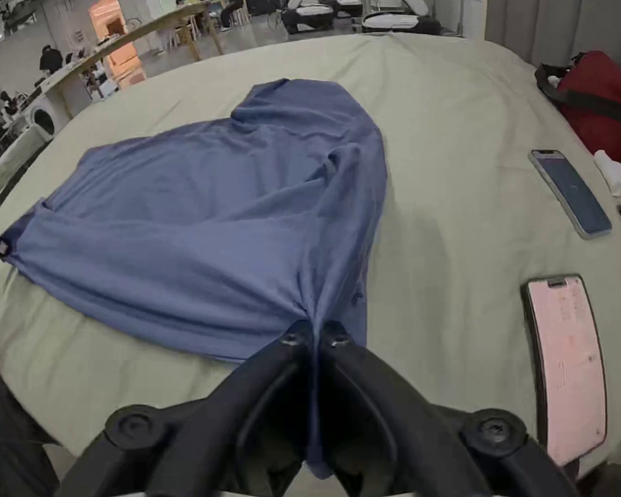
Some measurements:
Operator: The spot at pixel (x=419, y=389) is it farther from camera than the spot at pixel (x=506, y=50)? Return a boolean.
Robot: false
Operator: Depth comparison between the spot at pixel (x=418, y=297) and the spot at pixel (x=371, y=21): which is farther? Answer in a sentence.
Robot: In terms of distance to the camera, between the spot at pixel (x=418, y=297) and the spot at pixel (x=371, y=21) the larger belongs to the spot at pixel (x=371, y=21).
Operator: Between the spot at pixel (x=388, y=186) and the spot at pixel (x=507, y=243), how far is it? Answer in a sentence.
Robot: Going straight from the spot at pixel (x=507, y=243) to the spot at pixel (x=388, y=186) covers 13.2 cm.
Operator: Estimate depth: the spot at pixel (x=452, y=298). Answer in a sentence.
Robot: The depth of the spot at pixel (x=452, y=298) is 17.9 cm.
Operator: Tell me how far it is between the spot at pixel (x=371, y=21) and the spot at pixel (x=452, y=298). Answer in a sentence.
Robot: The Euclidean distance from the spot at pixel (x=371, y=21) to the spot at pixel (x=452, y=298) measures 240.5 cm.
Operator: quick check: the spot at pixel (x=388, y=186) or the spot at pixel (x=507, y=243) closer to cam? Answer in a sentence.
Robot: Comparing how far the spot at pixel (x=388, y=186) and the spot at pixel (x=507, y=243) are from the camera, the nearer is the spot at pixel (x=507, y=243).
